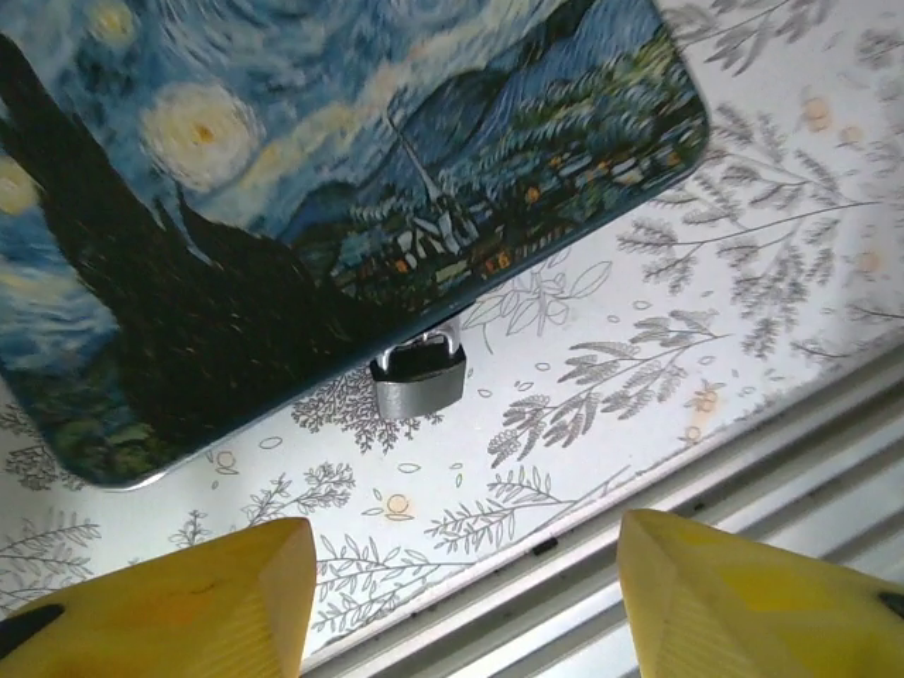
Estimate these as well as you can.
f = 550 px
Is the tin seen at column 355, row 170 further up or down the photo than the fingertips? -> up
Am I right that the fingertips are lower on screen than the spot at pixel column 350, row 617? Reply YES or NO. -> NO
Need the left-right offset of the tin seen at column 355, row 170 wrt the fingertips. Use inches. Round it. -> 1 inch left
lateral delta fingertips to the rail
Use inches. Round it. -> 6 inches right
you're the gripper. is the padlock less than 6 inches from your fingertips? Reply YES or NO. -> YES
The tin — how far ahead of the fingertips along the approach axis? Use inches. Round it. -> approx. 2 inches
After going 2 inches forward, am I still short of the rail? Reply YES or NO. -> YES
